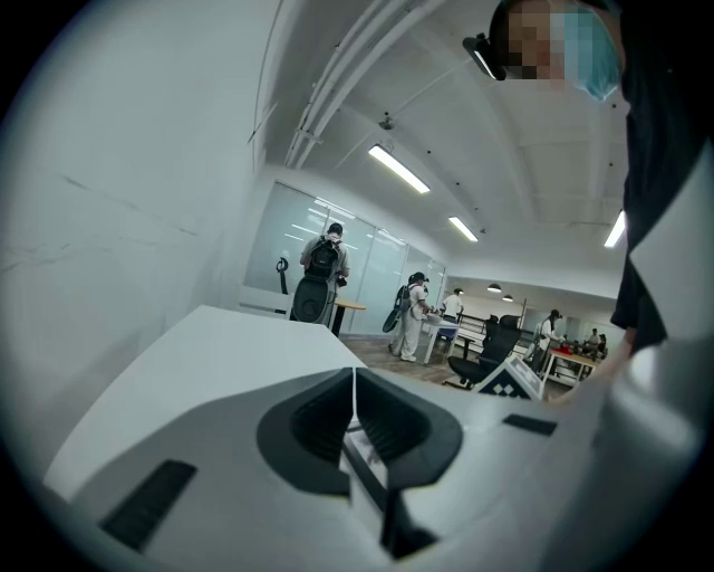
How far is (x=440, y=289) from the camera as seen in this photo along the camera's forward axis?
475.9cm

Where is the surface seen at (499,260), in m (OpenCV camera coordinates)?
(3.934, -0.688, 3.769)

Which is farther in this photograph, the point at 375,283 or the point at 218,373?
the point at 375,283

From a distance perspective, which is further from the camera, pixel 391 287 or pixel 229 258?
pixel 391 287

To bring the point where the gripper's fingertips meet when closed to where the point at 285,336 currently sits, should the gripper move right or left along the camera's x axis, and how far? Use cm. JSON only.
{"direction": "left", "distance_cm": 26.5}

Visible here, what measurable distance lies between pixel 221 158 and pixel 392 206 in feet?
10.871

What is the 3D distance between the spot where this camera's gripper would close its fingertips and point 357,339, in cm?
323.9

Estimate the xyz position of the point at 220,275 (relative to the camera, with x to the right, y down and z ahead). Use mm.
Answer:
(-1509, -118, 1586)

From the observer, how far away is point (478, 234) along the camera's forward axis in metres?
4.004

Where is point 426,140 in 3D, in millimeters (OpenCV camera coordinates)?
(1171, -2400, 2135)

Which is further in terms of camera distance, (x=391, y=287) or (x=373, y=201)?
(x=391, y=287)

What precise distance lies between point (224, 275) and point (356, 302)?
230.7 cm

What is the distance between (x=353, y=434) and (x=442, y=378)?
2624 mm

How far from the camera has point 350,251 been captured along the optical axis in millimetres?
3124

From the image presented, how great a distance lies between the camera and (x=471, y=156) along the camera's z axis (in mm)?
2113

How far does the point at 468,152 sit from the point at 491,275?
3.230 m

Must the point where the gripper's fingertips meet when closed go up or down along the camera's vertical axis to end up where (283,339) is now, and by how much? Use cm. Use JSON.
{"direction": "down", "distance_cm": 13.3}

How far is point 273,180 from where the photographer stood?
219.8 cm

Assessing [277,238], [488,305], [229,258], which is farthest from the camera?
[488,305]

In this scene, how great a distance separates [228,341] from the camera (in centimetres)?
39.9

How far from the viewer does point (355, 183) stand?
292.8 centimetres

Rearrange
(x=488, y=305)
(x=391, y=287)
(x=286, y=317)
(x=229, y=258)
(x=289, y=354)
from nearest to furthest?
(x=289, y=354)
(x=286, y=317)
(x=229, y=258)
(x=391, y=287)
(x=488, y=305)

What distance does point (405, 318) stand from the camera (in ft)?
8.818

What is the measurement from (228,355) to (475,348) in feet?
17.222

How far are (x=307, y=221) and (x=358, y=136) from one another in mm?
1659

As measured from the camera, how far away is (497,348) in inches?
59.40

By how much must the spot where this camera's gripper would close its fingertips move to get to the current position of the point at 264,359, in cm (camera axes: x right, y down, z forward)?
(-24.4, 13.8, 27.8)
